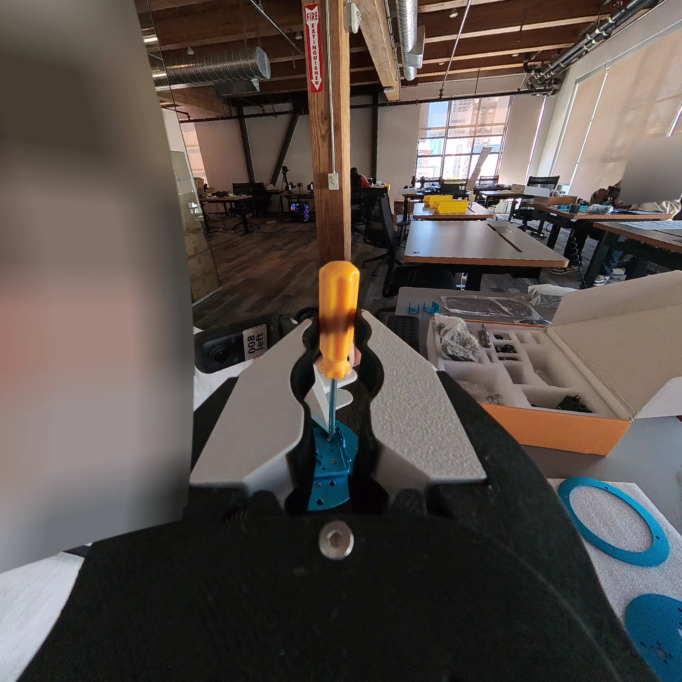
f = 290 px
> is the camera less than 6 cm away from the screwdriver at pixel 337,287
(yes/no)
no
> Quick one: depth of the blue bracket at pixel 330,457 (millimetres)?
202 mm.
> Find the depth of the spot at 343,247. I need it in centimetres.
I'd estimate 271.8 cm.
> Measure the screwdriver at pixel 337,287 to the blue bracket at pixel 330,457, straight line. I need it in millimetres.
~130 mm
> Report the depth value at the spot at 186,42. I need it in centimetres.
Close to 472.5 cm.
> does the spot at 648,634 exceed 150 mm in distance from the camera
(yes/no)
yes
